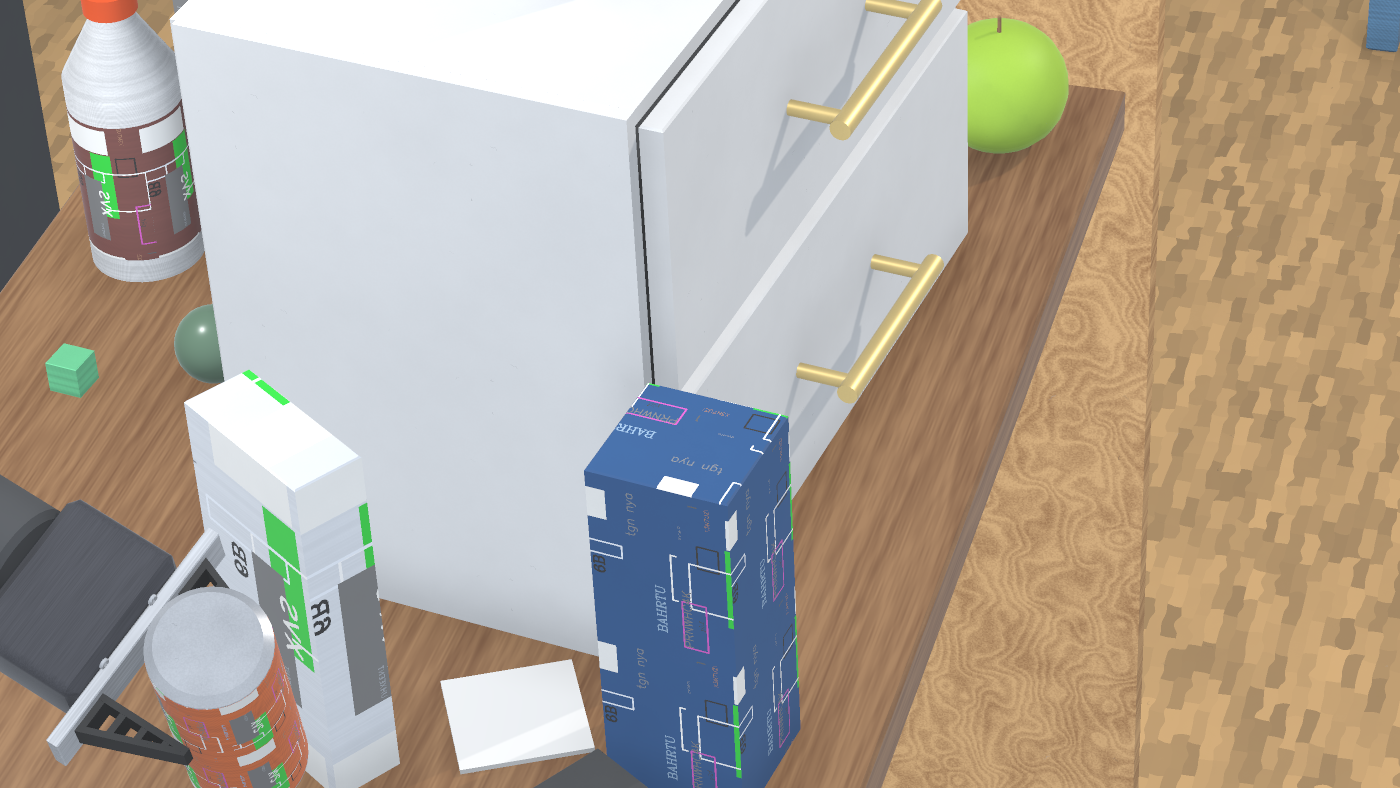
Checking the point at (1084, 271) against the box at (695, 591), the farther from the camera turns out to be the point at (1084, 271).
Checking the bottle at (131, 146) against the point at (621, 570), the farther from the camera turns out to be the bottle at (131, 146).
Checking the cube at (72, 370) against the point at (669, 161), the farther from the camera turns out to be the cube at (72, 370).
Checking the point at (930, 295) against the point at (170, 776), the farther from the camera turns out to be the point at (930, 295).
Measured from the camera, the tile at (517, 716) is 1.9 m away.
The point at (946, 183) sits 2.1 m from the camera.
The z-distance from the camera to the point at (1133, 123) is 2.3 m.
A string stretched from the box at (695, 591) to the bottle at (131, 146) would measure 0.5 m.
